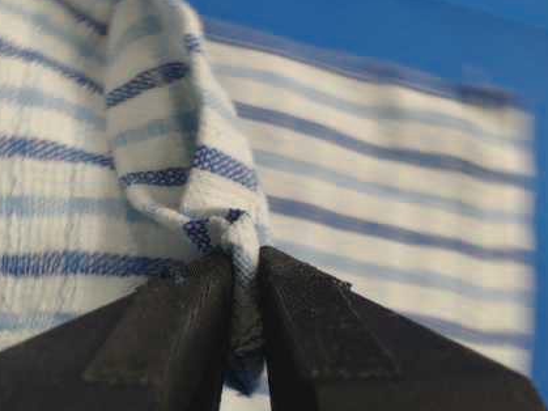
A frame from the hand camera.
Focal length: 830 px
line length the surface at (389, 176) to the surface at (468, 399) (inches) = 6.5
line length the surface at (334, 90) to the surface at (374, 11) (inches) = 1.9
line length the surface at (245, 127) to the surface at (372, 3) (inches) = 3.2
camera range to the surface at (245, 127) (inches) = 9.8
